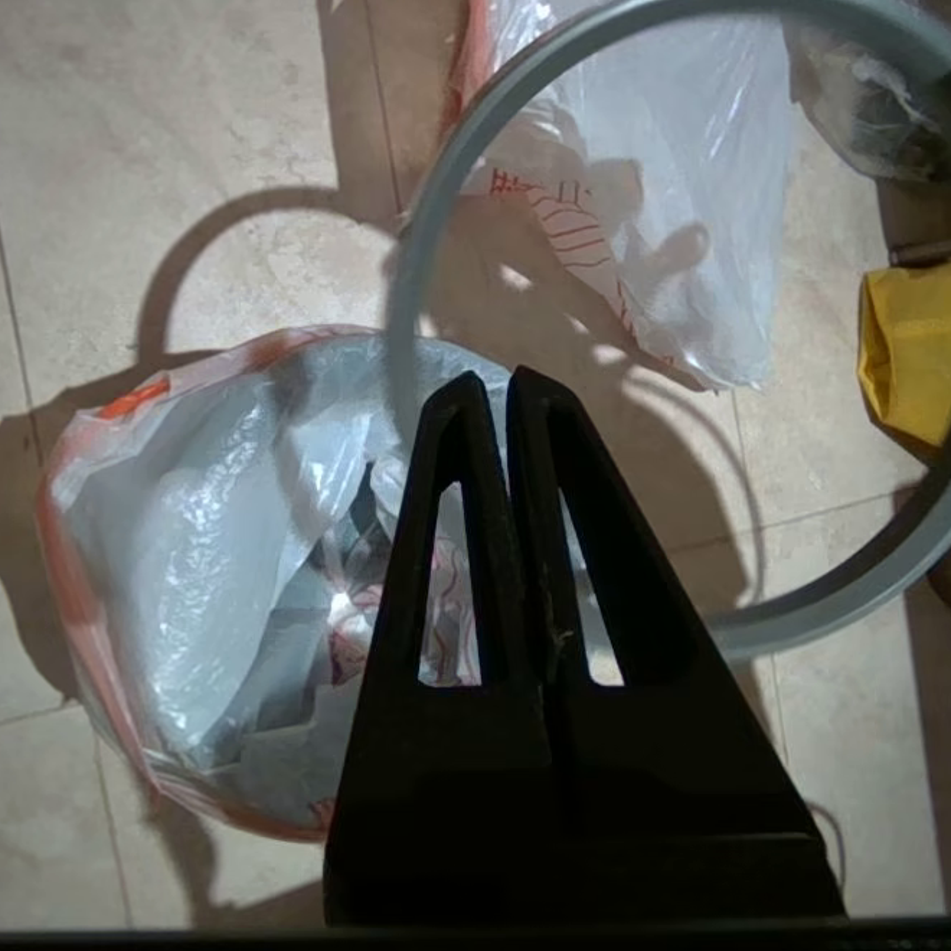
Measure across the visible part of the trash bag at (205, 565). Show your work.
Actual size ≈ 22.0 cm
Edge pixels: (157, 788), (254, 340)
Size in the image = √((254 − 157)² + (788 − 340)²) = 458 px
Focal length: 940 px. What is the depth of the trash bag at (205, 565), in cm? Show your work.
Depth = focal length × actual size ÷ size in the image = 940 × 22.0 ÷ 458 = 45.2 cm
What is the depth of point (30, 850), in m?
0.680
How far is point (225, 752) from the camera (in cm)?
45.9
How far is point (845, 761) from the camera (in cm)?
93.9
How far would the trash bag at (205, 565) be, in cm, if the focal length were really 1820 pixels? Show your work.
Depth = focal length × actual size ÷ size in the image = 1820 × 22.0 ÷ 458 = 87.4 cm
